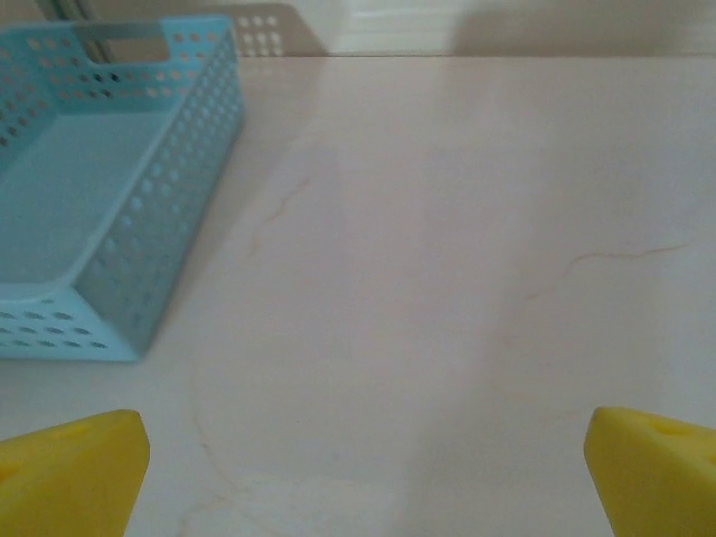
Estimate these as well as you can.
the perforated blue basket at (168, 213) left or right of hand ... left
